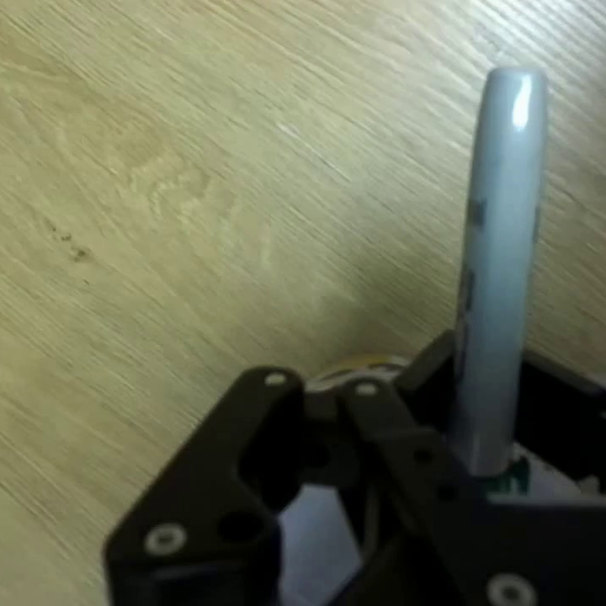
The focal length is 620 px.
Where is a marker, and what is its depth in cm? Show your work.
Pixel: (504, 220)
Edge pixels: (461, 268), (530, 275)
Size in the image = sqrt((530 - 461)^2 + (275 - 268)^2) = 69 px
Actual size ≈ 1.4 cm
Depth = focal length * actual size / size in the image = 620 * 1.4 / 69 = 12.6 cm
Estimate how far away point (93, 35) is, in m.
0.279
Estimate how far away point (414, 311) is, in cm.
28.6
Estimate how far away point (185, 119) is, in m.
0.282
